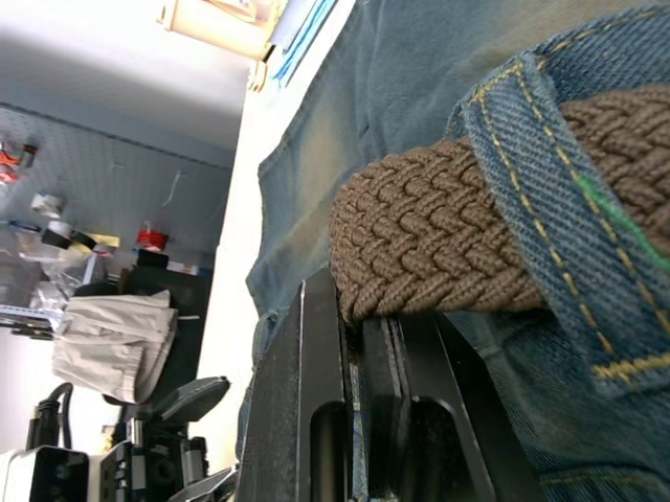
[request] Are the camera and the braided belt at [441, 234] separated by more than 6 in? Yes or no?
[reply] no
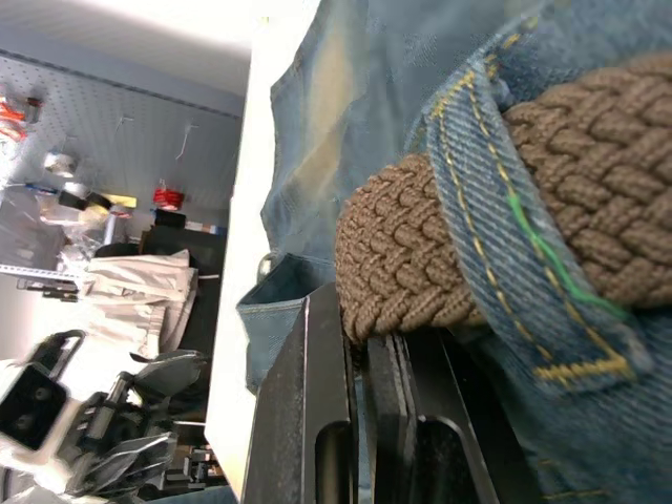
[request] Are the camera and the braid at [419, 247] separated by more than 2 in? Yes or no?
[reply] yes
